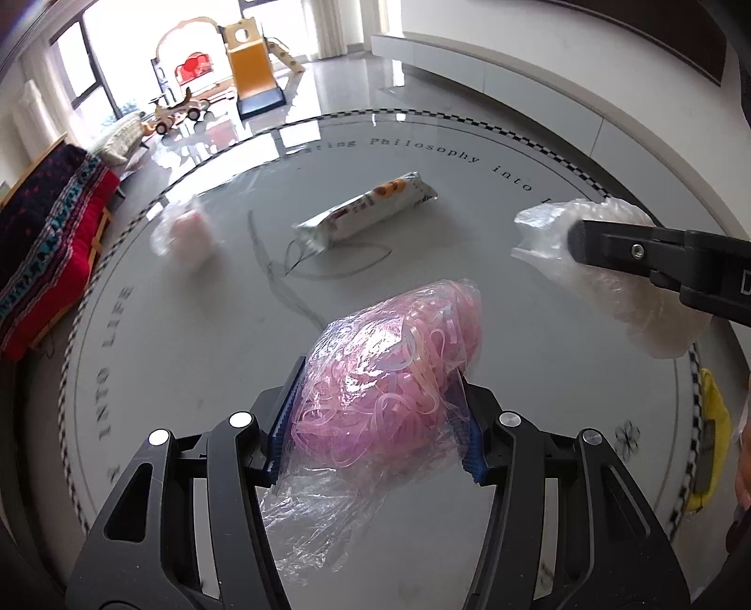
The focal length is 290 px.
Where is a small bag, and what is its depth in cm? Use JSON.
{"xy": [183, 230], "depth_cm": 24.5}
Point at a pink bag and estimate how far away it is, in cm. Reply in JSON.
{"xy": [399, 376], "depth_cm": 8.0}
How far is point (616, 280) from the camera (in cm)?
8.8
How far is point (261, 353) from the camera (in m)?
0.21
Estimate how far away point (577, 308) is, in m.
0.21
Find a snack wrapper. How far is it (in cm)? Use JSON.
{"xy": [371, 211], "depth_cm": 25.5}
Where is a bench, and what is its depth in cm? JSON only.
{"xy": [540, 376], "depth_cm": 18.7}
